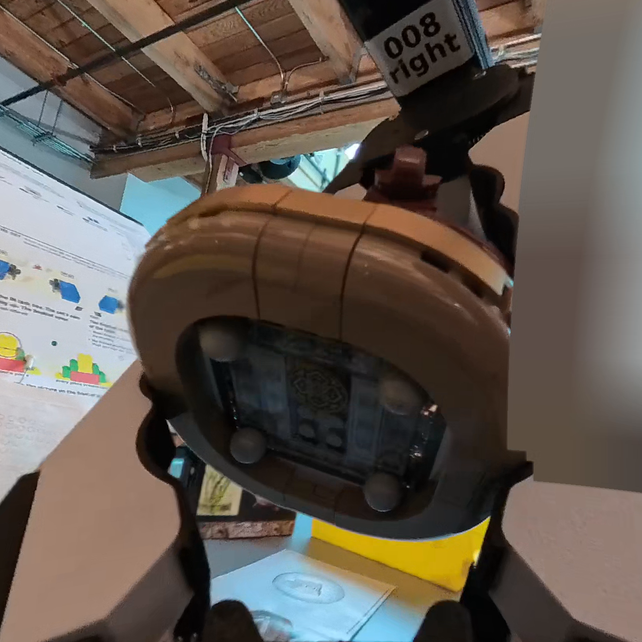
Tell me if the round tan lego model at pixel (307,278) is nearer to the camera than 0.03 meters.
no
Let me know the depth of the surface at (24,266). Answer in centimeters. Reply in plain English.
From the viewpoint of this photo, the surface at (24,266) is 56.0 centimeters away.
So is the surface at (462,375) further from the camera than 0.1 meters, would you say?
no
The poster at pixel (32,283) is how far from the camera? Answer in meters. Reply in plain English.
The distance from the camera to the poster at pixel (32,283) is 0.559 meters.
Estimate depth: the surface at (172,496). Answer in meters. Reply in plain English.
The estimated depth of the surface at (172,496) from the camera is 0.076 meters.
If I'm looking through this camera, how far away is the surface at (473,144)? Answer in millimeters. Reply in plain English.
The estimated depth of the surface at (473,144) from the camera is 174 millimeters.
